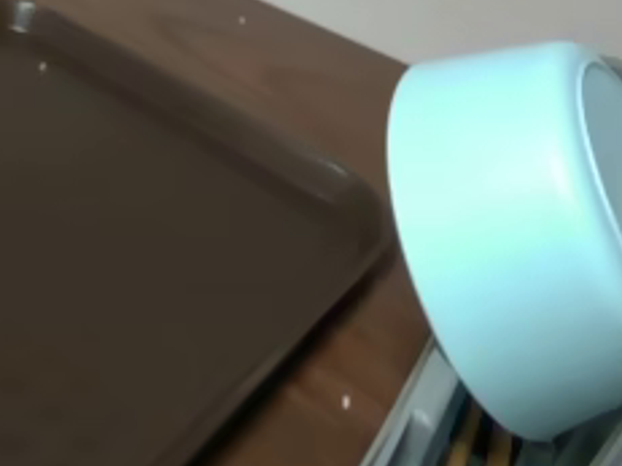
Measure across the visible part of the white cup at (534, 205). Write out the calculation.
Physical span ≈ 10.0 cm
Opposite edges: (480, 54), (608, 408)
Span in pixels = √((608 - 480)² + (408 - 54)²) = 376 px
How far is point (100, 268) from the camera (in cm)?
37.2
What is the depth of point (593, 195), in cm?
21.2
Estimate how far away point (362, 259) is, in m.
0.418
